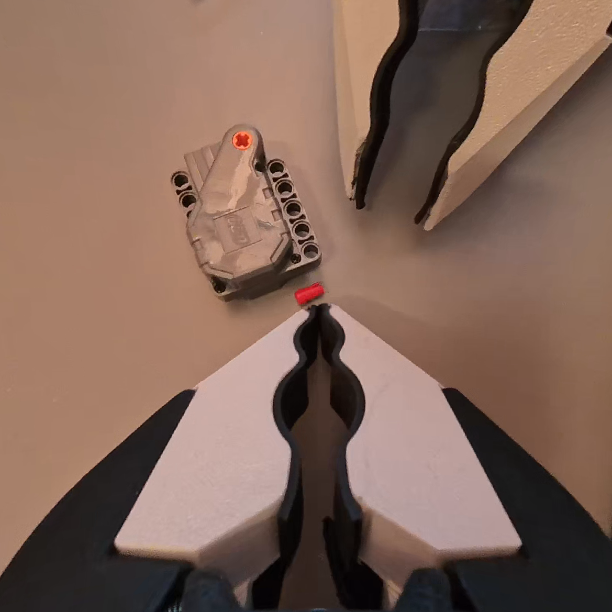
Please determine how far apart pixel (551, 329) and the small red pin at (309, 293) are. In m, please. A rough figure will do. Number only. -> 0.09
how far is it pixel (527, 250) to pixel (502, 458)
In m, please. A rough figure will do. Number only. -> 0.11
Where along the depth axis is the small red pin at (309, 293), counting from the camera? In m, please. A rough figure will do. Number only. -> 0.15
